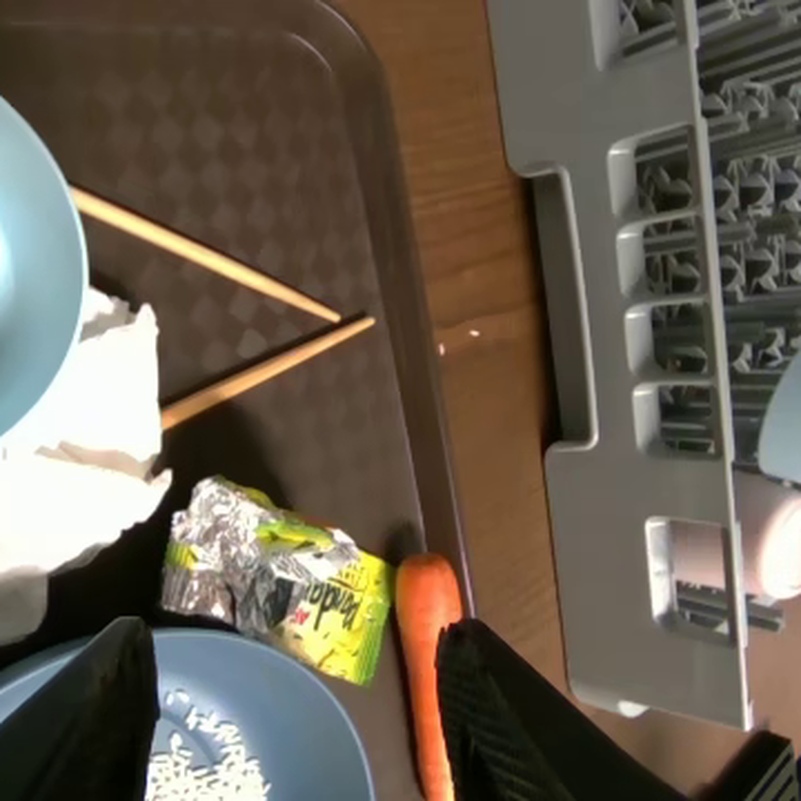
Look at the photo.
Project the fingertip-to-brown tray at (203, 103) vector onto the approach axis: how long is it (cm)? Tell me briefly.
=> 24.2 centimetres in the pointing direction.
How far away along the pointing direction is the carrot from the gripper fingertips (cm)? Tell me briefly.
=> 18.9 centimetres or so.
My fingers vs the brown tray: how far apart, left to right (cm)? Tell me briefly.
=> Around 3.9 centimetres left.
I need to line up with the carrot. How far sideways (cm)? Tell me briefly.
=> Roughly 5.8 centimetres right.
